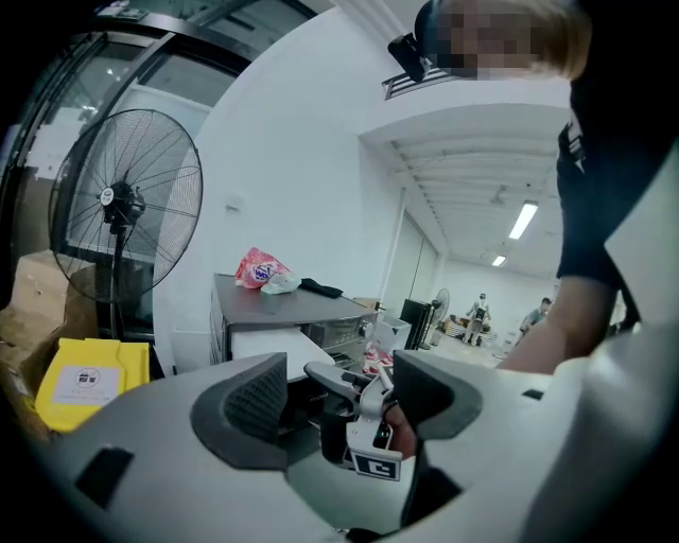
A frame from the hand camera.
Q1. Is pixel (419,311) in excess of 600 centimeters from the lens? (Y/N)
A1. N.

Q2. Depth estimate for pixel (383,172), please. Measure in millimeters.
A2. About 1808 millimeters.

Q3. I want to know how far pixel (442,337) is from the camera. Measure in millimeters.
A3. About 3883 millimeters.

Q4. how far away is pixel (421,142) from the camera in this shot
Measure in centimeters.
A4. About 147.9 centimeters.

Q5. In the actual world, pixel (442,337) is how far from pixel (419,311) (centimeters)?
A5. About 242.1 centimeters.

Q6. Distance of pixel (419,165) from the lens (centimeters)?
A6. About 186.2 centimeters.

